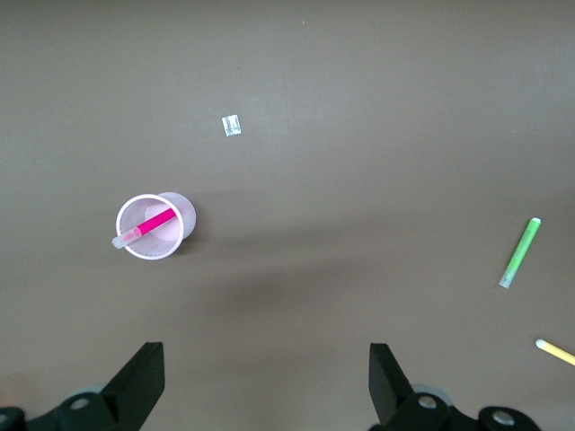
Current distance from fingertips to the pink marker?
about 36.4 cm
